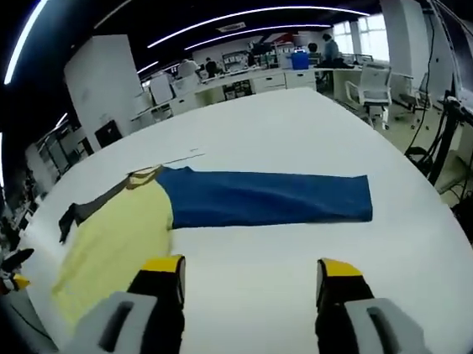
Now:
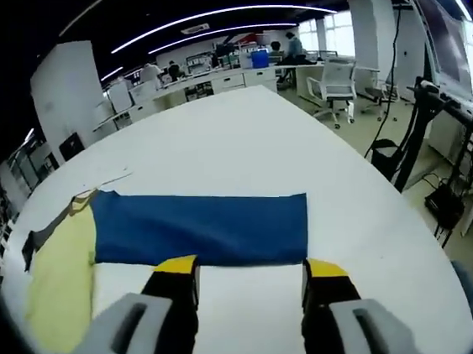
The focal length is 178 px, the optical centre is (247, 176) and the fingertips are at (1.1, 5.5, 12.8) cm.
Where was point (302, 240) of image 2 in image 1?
[368, 209]
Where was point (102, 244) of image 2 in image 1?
[181, 211]
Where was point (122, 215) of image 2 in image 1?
[199, 187]
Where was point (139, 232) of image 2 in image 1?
[223, 201]
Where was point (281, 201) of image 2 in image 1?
[347, 180]
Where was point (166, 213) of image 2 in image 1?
[248, 185]
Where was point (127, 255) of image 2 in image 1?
[213, 220]
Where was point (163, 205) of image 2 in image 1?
[244, 179]
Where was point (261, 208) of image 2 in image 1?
[332, 184]
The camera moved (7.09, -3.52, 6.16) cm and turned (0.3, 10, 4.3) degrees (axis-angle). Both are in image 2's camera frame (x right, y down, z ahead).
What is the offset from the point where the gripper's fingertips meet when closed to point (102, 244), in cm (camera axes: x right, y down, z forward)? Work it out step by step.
Same point in image 1: (181, 211)
Lens distortion: too large to triangulate
Depth ≈ 19.7 cm
Right of the camera ≈ -22.9 cm
Down from the camera ≈ 10.8 cm
From the fingertips = (right, down, depth) − fingertips = (-22.9, 10.8, 19.7) − (1.1, 5.5, 12.8) = (-24.0, 5.3, 6.9) cm
Between the fingers? no
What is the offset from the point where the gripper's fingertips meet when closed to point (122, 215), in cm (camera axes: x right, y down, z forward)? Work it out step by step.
Same point in image 1: (199, 187)
Lens distortion: too large to triangulate
Depth ≈ 24.5 cm
Right of the camera ≈ -21.5 cm
Down from the camera ≈ 6.6 cm
From the fingertips = (right, down, depth) − fingertips = (-21.5, 6.6, 24.5) − (1.1, 5.5, 12.8) = (-22.6, 1.1, 11.7) cm
Between the fingers? no
